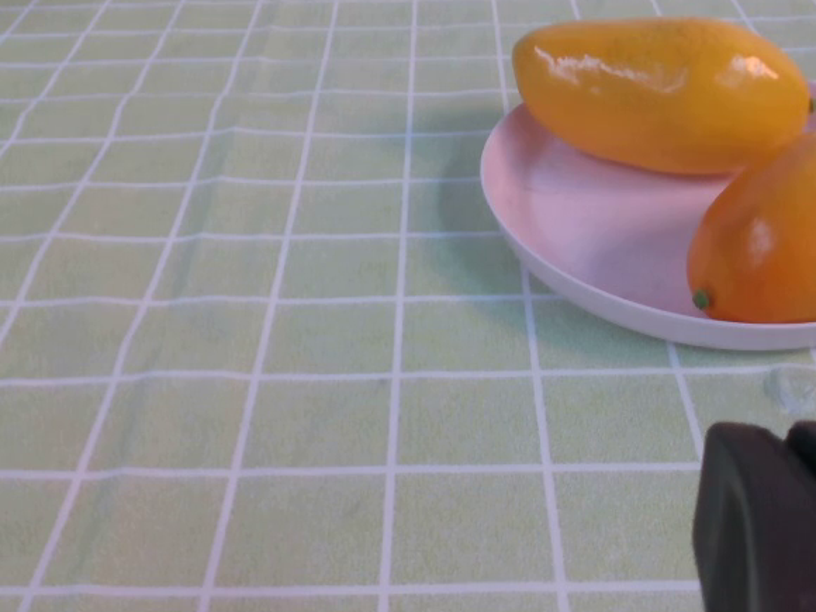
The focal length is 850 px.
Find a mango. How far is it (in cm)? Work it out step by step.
Location: (661, 93)
Edges: (522, 97), (809, 97)
Size in the image = 809 − 522 = 287 px
True size ≈ 11.5 cm
Distance from the camera = focal length × true size ÷ size in the image = 850 × 11.5 ÷ 287 = 34.1 cm
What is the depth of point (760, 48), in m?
0.337
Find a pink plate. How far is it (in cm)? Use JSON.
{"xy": [591, 239], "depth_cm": 34.3}
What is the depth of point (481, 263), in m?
0.337
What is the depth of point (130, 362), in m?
0.301
